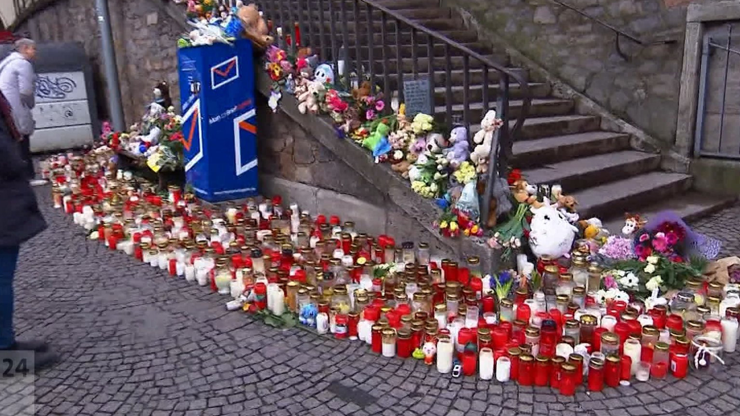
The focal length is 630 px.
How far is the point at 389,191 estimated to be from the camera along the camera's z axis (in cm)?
472

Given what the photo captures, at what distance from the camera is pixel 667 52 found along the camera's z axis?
632cm

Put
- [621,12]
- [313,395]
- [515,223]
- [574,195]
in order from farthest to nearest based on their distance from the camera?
[621,12] → [574,195] → [515,223] → [313,395]

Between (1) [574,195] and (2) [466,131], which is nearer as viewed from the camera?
(2) [466,131]

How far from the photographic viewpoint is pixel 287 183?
5.93 m

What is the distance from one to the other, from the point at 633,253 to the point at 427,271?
1397mm

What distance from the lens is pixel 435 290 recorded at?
3874 mm

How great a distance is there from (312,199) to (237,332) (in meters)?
2.12

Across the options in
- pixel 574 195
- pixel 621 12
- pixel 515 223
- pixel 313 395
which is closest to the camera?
pixel 313 395

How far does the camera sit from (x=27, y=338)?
3633 mm

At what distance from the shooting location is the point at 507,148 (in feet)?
14.3

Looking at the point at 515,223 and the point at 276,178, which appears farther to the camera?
the point at 276,178

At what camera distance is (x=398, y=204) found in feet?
15.3

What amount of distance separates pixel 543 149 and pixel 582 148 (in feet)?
2.21

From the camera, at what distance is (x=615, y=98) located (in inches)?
267

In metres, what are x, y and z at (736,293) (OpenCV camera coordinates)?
(2.08, 0.49, 3.70)

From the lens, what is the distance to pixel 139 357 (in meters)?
3.41

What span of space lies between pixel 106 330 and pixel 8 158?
4.22 feet

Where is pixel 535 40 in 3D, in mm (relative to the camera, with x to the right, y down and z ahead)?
(1855, -1885, 7242)

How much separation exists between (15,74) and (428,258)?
14.4ft

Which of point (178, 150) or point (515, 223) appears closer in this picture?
point (515, 223)

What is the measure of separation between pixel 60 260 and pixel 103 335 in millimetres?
1671

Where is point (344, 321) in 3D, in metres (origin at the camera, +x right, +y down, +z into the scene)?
(-0.15, 0.66, 3.66)
